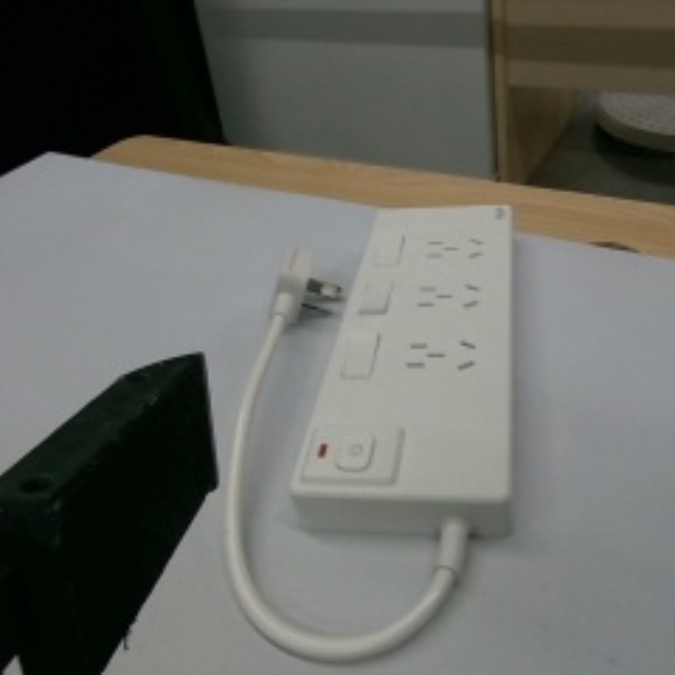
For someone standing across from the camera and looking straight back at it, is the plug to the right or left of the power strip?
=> right
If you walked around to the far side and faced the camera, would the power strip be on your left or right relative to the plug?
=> left
